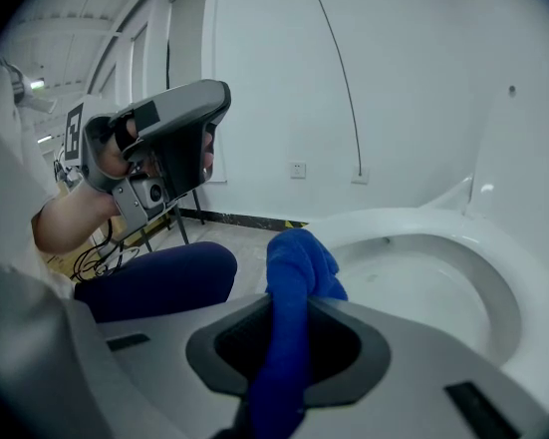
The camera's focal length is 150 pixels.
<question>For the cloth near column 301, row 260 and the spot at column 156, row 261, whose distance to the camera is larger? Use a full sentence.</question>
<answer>For the cloth near column 301, row 260 versus the spot at column 156, row 261, the deeper object is the spot at column 156, row 261.</answer>
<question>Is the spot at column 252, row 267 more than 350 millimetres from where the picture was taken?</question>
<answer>Yes.</answer>
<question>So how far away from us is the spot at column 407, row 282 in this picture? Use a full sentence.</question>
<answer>The spot at column 407, row 282 lies at roughly 216 millimetres from the camera.</answer>
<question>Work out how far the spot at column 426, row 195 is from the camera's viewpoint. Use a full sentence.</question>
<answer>From the lens, the spot at column 426, row 195 is about 571 millimetres away.</answer>
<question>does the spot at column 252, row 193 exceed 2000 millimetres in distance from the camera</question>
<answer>No.</answer>
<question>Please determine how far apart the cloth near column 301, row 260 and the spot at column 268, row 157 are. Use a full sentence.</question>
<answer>Measured point to point, the cloth near column 301, row 260 and the spot at column 268, row 157 are 856 millimetres apart.</answer>
